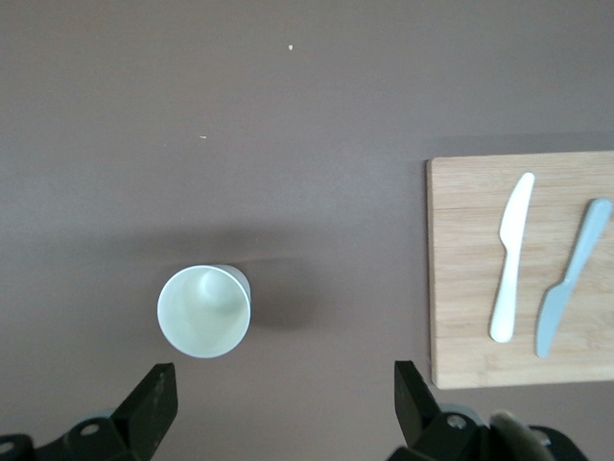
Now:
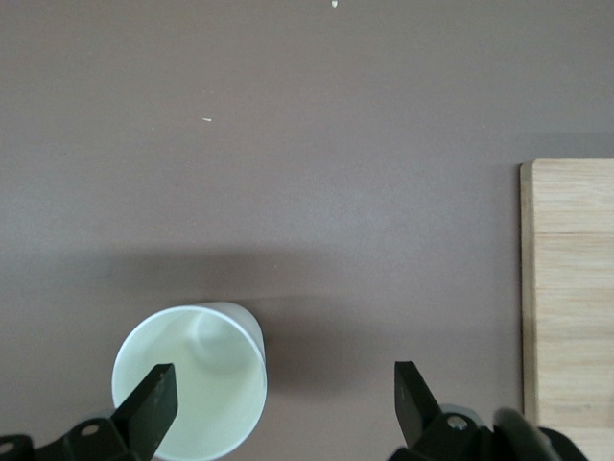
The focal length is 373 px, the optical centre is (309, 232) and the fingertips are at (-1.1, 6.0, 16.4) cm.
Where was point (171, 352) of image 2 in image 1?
[189, 299]
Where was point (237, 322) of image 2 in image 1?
[233, 276]
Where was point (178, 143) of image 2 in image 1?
[183, 155]
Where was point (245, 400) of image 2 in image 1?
[237, 327]
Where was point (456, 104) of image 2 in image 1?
[380, 118]
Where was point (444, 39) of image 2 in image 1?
[370, 72]
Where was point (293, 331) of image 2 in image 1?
[271, 282]
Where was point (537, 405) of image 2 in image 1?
[436, 325]
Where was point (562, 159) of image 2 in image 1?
[452, 157]
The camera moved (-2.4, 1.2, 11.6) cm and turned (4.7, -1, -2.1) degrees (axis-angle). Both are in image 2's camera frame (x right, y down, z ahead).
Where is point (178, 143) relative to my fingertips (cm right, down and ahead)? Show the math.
Same point in image 1: (183, 155)
Lens distortion: small
Corrected for the turn = (183, 155) rotated by (-4.7, 1, 2.1) degrees = (194, 182)
Shift in y = 182 − 143 = 39 px
Pixels from centre = 182 − 232 = -50 px
Depth = (focal length × move down − pixels from centre × move ahead) / shift = (373 × 1.2 − (-50) × 11.6) / 39 = (447.6 − (-580)) / 39 = 1027.6 / 39 = 26.3 cm
Right of the camera = (x − centre x) × depth / focal length = (178 − 309) × 26.3 / 373 = -9.2 cm
Down from the camera = (y − centre y) × depth / focal length = (143 − 232) × 26.3 / 373 = -6.3 cm
Offset = (right, down, depth) − fingertips = (-9.2, -6.3, 26.3) − (-1.1, 6.0, 16.4) = (-8.1, -12.3, 9.9) cm
If I closed now, would that point be between the fingertips? no
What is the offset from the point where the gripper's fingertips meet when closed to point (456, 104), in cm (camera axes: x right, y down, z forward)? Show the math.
Same point in image 1: (380, 118)
Lens distortion: small
Corrected for the turn = (380, 118) rotated by (-4.7, 1, 2.1) degrees = (389, 153)
Shift in x = 389 − 456 = -67 px
Pixels from centre = 389 − 309 = 80 px
Depth = (focal length × move right − pixels from centre × move ahead) / shift = (373 × (-2.4) − 80 × 11.6) / (-67) = (-895.2 − 928) / (-67) = -1823.2 / (-67) = 27.2 cm
Right of the camera = (x − centre x) × depth / focal length = (456 − 309) × 27.2 / 373 = 10.7 cm
Down from the camera = (y − centre y) × depth / focal length = (104 − 232) × 27.2 / 373 = -9.3 cm
Offset = (right, down, depth) − fingertips = (10.7, -9.3, 27.2) − (-1.1, 6.0, 16.4) = (11.8, -15.3, 10.8) cm
If I closed now, would that point be between the fingertips? no
